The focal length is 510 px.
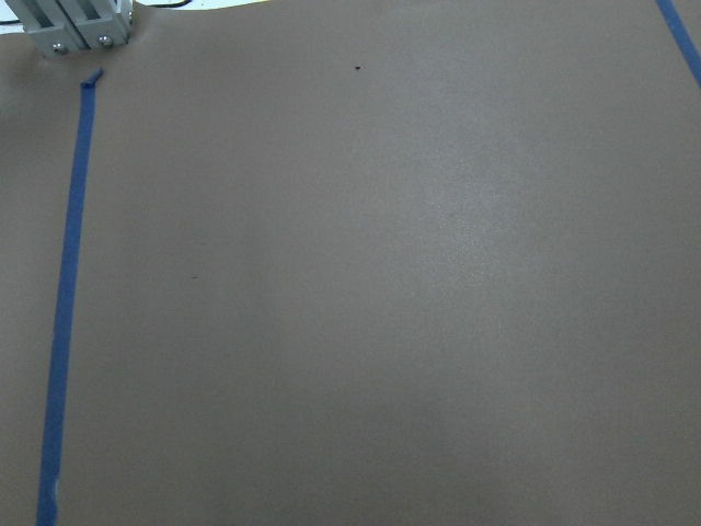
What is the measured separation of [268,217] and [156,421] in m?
0.126

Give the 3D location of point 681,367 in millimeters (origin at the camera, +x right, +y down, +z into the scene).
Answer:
(163, 53, 250)

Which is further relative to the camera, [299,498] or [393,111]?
[393,111]

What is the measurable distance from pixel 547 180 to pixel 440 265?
8.4cm

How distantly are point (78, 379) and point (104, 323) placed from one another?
0.032 m

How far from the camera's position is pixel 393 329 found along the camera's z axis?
268mm

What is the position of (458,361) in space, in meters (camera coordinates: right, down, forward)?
(0.054, 0.051, 0.259)

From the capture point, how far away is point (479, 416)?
247 millimetres

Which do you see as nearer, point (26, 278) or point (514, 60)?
point (26, 278)

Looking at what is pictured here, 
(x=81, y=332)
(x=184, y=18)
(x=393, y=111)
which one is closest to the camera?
(x=81, y=332)

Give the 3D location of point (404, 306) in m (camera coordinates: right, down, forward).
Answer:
(0.028, 0.024, 0.273)

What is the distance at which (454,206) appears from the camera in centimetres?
29.5

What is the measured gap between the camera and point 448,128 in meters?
0.318

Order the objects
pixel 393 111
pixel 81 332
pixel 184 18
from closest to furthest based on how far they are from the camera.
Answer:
1. pixel 81 332
2. pixel 393 111
3. pixel 184 18

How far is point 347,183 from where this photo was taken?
30.7cm

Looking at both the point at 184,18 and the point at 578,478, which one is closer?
the point at 578,478

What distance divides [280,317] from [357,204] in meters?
0.081

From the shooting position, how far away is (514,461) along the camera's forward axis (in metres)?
0.238

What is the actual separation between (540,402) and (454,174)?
0.137m

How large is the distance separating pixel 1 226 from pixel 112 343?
114 mm

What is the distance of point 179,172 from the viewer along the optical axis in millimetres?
318

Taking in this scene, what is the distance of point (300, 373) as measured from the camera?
0.262m

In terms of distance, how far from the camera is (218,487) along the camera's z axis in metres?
0.242
